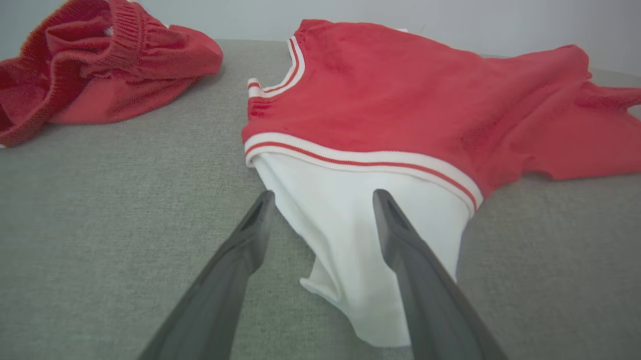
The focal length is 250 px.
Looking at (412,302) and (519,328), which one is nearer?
(412,302)

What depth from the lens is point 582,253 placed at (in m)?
0.150

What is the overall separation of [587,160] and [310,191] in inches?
9.04

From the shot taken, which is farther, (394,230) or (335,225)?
(335,225)

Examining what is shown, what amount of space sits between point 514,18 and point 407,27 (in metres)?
0.239

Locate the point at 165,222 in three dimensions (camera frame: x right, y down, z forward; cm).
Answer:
(-9.4, 1.9, 14.7)

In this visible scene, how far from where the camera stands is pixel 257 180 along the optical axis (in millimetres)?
168

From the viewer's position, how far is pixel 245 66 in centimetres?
27.6

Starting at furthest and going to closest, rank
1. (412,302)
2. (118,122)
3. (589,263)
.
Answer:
1. (118,122)
2. (589,263)
3. (412,302)

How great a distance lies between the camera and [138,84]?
191 millimetres

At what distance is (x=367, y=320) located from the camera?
10.9 centimetres

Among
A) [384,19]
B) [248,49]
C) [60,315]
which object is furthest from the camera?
[384,19]

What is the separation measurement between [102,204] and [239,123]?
11.0cm

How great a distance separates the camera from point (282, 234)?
0.482ft

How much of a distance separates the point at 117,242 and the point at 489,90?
1.001 feet

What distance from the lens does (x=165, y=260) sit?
134 mm

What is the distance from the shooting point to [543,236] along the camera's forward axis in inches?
6.12

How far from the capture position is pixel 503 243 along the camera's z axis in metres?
0.151

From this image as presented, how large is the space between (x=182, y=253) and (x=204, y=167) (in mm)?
64

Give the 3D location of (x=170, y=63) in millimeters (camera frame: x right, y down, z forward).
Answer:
(-120, -102, 192)

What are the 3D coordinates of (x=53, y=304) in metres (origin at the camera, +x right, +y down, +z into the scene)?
(-0.137, 0.059, 0.117)

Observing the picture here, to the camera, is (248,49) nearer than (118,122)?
No

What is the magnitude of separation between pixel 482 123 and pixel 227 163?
19.6 cm
